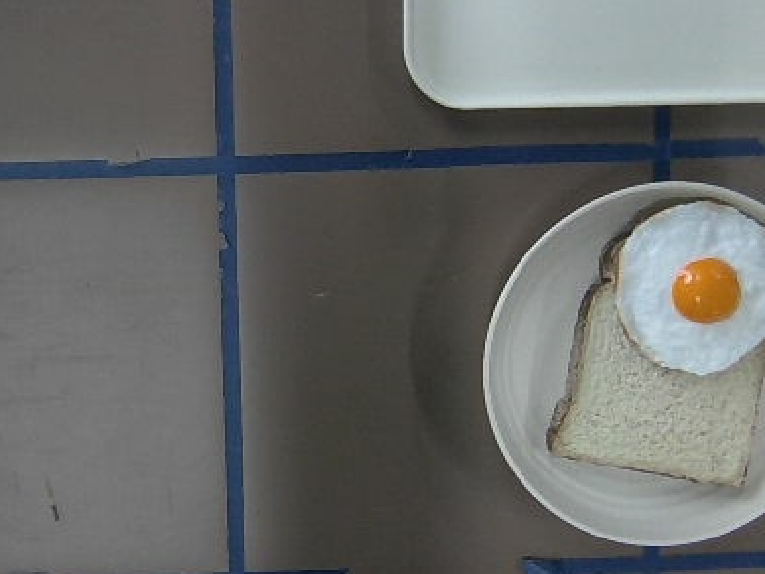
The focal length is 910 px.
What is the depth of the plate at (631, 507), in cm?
50.6
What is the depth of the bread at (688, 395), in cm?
51.0
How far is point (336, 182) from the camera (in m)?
0.51
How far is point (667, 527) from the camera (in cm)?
51.2
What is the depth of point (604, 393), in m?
0.50
